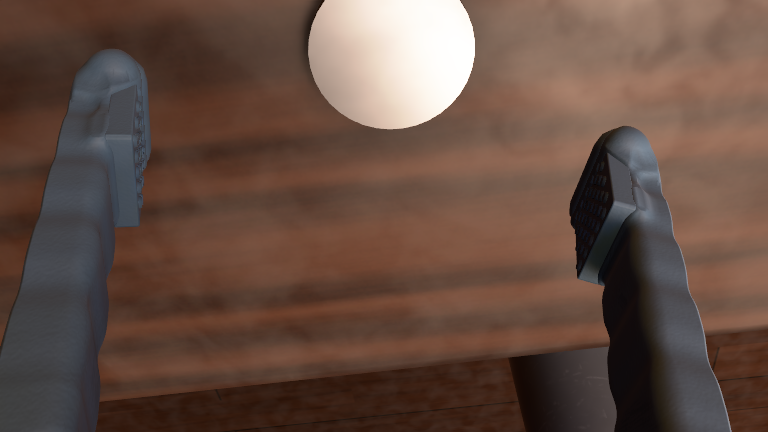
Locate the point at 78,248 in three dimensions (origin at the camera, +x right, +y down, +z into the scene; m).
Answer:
(-0.052, 0.005, 0.102)

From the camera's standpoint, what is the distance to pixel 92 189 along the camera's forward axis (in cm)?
11.6

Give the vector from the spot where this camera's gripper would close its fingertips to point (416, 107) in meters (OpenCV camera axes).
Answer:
(0.016, -0.023, 0.077)

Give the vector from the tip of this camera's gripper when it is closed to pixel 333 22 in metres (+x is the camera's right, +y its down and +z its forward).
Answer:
(-0.017, -0.052, 0.056)

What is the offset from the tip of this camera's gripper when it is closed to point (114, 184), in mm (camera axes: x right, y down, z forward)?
(-58, 16, -40)

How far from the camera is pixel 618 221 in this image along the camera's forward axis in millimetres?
145

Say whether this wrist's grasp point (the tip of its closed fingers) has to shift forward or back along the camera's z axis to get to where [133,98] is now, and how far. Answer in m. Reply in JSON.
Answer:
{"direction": "back", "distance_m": 0.031}

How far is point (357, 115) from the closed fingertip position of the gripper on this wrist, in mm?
82

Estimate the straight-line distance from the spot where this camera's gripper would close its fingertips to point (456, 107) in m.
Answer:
0.096

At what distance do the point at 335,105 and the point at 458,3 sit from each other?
0.209ft

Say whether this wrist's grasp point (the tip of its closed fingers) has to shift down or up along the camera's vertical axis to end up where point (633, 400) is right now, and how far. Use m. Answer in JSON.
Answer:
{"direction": "down", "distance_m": 0.056}

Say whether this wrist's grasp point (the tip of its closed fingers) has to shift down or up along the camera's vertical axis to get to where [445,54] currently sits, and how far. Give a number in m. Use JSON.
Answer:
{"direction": "up", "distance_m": 0.042}

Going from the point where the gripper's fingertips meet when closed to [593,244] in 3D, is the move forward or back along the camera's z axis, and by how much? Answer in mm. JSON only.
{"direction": "back", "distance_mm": 25}

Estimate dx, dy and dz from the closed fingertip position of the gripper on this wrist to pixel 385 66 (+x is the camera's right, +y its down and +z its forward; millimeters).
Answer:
(3, -37, 66)

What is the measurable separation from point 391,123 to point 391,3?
5.0 centimetres

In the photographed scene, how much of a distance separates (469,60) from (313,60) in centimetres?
6.2

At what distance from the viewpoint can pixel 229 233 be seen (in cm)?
29.9

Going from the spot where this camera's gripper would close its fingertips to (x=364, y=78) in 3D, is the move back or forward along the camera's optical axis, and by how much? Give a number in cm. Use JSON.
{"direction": "forward", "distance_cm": 6.9}

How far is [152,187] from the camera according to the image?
282 millimetres

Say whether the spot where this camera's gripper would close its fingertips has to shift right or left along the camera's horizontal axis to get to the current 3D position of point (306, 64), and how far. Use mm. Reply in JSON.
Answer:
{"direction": "left", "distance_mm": 29}
